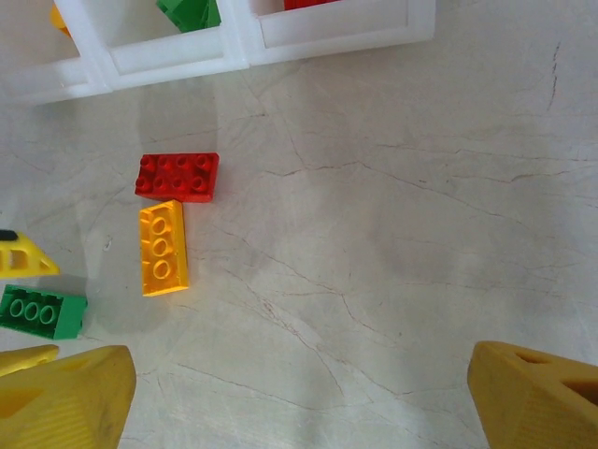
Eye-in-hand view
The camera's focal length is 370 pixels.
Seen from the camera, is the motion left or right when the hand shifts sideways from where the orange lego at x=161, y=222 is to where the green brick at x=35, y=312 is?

left

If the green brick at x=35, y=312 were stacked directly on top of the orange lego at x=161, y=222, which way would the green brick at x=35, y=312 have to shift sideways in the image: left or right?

right

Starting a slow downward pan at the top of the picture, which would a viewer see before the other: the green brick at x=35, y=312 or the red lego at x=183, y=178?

the red lego

